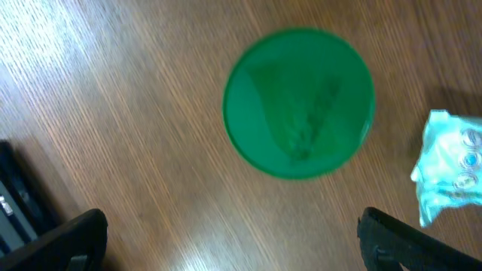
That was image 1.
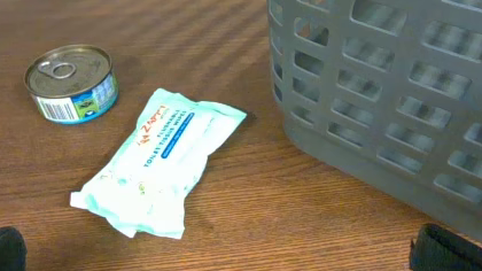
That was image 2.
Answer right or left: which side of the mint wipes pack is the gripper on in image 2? right
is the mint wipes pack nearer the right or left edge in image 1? right
